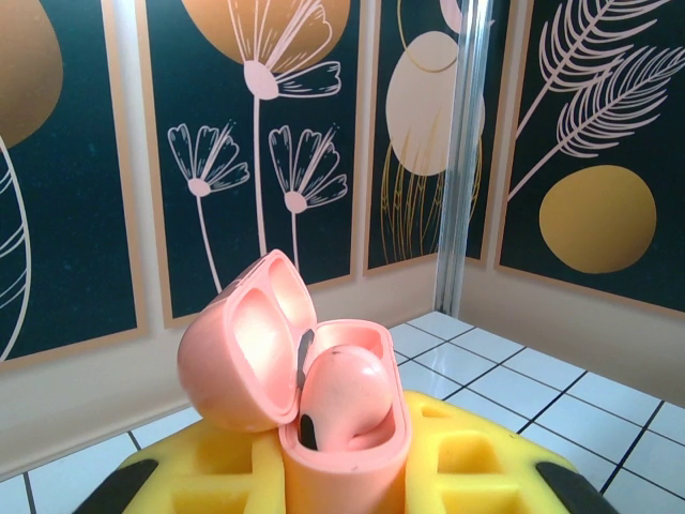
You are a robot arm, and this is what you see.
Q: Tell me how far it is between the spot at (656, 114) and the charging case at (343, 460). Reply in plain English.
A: Around 75.4 centimetres.
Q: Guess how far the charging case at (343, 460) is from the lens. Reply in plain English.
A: Roughly 6.6 centimetres from the viewpoint.
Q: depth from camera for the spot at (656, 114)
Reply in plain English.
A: About 61.0 centimetres.
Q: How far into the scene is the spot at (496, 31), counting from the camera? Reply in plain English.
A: Looks like 76.3 centimetres.
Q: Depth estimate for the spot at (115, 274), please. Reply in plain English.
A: About 48.3 centimetres.
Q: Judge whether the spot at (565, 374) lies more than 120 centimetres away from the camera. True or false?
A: false
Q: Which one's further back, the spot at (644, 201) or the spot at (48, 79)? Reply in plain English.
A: Probably the spot at (644, 201).
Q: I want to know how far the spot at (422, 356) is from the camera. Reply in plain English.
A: The camera is 69.7 centimetres from the spot at (422, 356).
